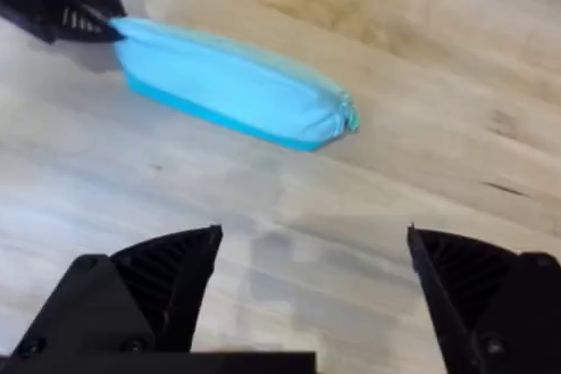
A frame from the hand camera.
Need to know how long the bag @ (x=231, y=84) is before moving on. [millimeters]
253 millimetres
